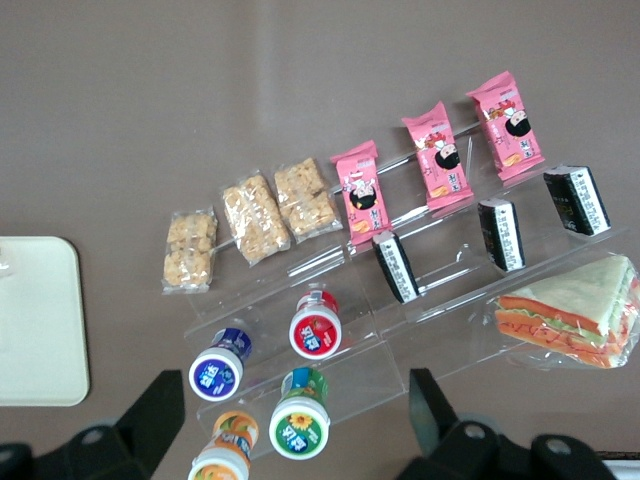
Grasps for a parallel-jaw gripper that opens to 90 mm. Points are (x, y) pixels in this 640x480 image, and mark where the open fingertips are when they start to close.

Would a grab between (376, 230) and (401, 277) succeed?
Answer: No

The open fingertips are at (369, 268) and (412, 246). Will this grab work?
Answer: Yes

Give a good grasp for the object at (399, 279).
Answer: [[372, 272], [413, 255]]

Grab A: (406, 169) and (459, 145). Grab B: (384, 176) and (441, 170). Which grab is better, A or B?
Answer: A

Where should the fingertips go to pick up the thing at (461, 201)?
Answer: [[408, 175], [465, 167]]

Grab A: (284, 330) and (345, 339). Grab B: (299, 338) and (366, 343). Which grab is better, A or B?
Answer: A

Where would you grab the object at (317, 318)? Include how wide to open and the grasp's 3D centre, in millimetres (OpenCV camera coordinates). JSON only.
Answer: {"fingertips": [[284, 320], [350, 328]], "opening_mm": 75, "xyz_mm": [-8, 95, 434]}

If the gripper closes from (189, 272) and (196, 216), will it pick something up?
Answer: No

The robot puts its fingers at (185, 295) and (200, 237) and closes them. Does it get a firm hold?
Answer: No

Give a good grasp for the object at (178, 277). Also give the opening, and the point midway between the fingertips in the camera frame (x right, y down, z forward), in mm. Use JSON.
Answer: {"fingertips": [[163, 251], [222, 252]], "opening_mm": 84, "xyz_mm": [-186, 16, 544]}

